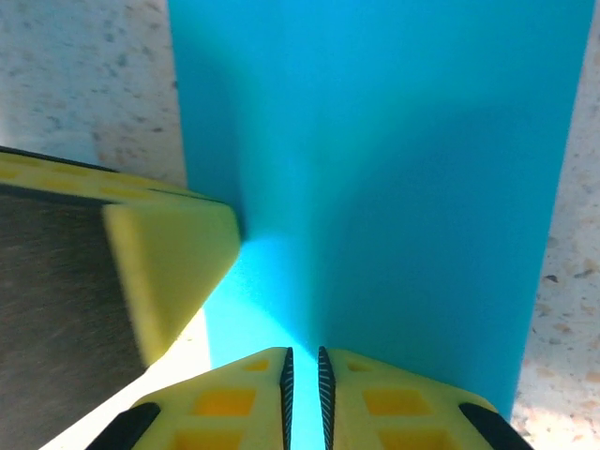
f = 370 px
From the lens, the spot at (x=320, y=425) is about 115 mm away.
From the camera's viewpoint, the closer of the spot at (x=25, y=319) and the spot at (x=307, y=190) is the spot at (x=25, y=319).
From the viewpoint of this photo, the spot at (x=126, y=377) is 74 mm away.
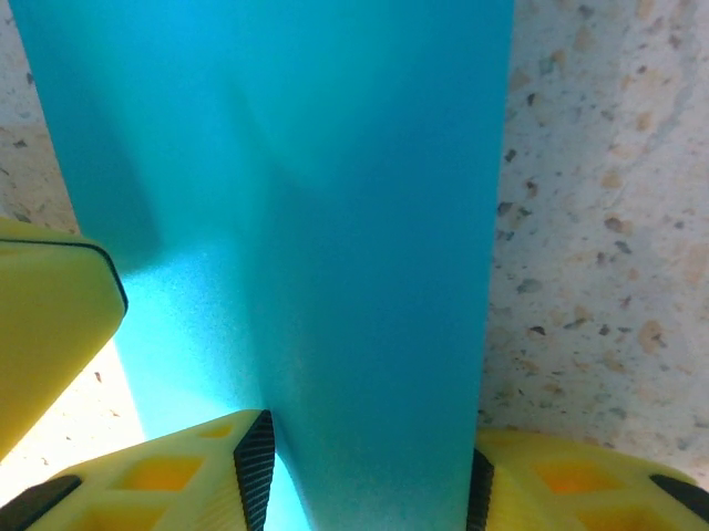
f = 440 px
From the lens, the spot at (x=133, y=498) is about 58 mm away.
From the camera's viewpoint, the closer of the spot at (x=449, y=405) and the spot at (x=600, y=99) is the spot at (x=600, y=99).
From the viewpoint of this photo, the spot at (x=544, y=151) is 60 mm away.
